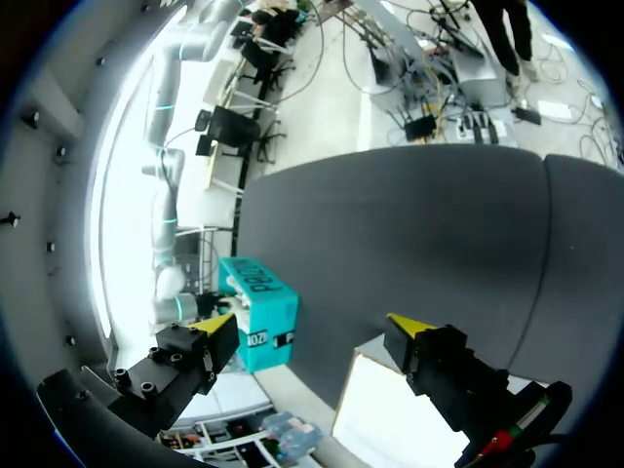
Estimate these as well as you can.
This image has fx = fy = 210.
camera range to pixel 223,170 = 2.99 meters.
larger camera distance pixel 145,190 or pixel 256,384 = Pixel 256,384.
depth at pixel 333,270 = 0.50 meters.
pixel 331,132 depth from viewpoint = 1.69 meters.
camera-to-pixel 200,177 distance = 2.74 meters.
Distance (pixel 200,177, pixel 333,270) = 3.05 meters.
